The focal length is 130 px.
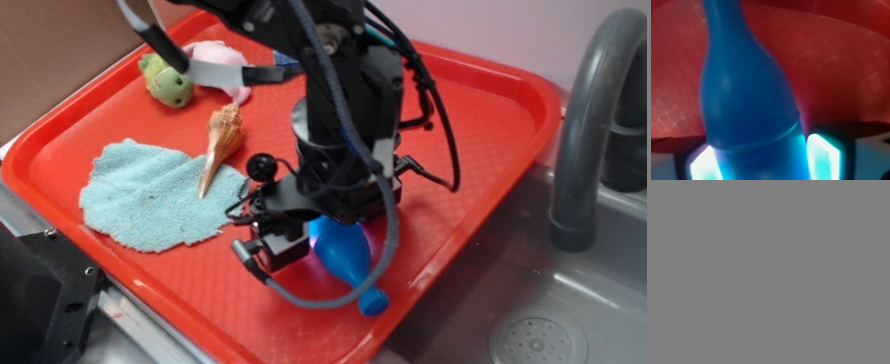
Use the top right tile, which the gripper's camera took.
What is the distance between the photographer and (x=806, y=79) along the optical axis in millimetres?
61

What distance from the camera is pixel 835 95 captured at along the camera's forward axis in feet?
0.207

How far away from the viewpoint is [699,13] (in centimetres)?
5.2

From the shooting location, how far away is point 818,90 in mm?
62

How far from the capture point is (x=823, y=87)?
0.204 ft

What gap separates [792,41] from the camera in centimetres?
5.7

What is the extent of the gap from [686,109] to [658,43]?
0.123ft

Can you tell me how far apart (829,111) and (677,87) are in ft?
0.273

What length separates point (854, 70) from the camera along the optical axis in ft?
0.214

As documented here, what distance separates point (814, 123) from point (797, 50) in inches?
1.49

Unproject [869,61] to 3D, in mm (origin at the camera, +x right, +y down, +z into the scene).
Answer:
(54, -16, 66)

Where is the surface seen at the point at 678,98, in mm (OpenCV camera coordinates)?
(-53, 5, 68)

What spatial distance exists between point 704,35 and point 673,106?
46mm

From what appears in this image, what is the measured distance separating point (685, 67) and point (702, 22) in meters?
0.024

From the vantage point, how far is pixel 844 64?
0.206 feet

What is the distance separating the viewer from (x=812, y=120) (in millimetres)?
66

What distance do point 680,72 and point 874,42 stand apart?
104 millimetres

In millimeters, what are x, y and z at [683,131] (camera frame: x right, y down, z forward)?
(-54, 26, 72)
